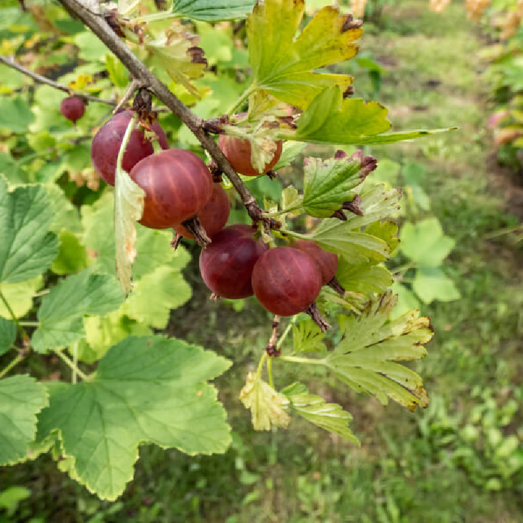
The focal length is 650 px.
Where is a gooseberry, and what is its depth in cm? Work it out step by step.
Pixel: (172, 187)
Opposite edges: (150, 227), (190, 151)
Size in pixels = sqrt((190 - 150)^2 + (227 - 151)^2) = 86 px
True size ≈ 1.8 cm
Depth = focal length * true size / size in pixels = 650 * 1.8 / 86 = 13.6 cm
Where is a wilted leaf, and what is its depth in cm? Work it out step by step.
Pixel: (264, 404)
Opposite edges: (247, 374), (284, 427)
Size in pixels = sqrt((284 - 247)^2 + (427 - 374)^2) = 65 px
True size ≈ 1.8 cm
Depth = focal length * true size / size in pixels = 650 * 1.8 / 65 = 18.0 cm
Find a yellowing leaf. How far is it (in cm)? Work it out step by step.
Pixel: (126, 219)
Opposite edges: (126, 295), (131, 118)
Size in pixels = sqrt((131 - 126)^2 + (295 - 118)^2) = 177 px
True size ≈ 3.6 cm
Depth = focal length * true size / size in pixels = 650 * 3.6 / 177 = 13.2 cm
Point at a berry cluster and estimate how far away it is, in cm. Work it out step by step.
Pixel: (208, 219)
Opposite edges: (102, 127), (328, 325)
Size in pixels = sqrt((328 - 102)^2 + (325 - 127)^2) = 300 px
True size ≈ 6.9 cm
Depth = focal length * true size / size in pixels = 650 * 6.9 / 300 = 14.9 cm
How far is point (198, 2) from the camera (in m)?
0.16
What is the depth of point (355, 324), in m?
0.18
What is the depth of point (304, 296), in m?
0.15
